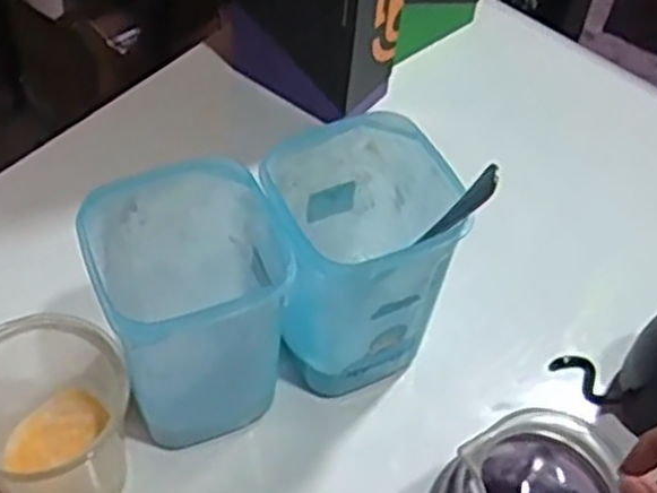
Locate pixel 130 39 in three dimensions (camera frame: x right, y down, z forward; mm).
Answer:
(-355, -372, 1600)

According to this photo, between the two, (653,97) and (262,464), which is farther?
(653,97)

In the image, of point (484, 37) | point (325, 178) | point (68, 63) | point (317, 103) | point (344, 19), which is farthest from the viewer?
point (68, 63)

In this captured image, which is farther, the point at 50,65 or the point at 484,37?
the point at 50,65

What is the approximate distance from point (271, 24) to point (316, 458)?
314 mm

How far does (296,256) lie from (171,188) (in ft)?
0.261

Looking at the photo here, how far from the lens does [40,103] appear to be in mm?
1574

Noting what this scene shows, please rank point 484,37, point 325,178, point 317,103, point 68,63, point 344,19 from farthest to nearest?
point 68,63
point 484,37
point 317,103
point 344,19
point 325,178

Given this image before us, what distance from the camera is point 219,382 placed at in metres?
0.501

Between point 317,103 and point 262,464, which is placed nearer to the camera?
point 262,464

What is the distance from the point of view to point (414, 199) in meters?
0.529

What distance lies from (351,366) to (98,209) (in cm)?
16.9

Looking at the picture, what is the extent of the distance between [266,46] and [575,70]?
263 millimetres

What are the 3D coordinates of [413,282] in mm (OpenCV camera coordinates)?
(45, 19, 483)

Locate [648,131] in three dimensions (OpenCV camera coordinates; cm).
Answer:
(26.0, -9.3, 73.7)

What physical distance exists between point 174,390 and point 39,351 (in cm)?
11.2

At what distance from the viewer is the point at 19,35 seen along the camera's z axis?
58.94 inches

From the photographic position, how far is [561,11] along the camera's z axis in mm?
1293

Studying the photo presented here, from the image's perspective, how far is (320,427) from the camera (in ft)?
1.766

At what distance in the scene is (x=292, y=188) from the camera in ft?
1.669

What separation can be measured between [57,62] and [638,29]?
0.920 meters

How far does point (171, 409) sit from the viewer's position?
0.491 meters

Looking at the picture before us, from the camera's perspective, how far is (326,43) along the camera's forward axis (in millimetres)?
630
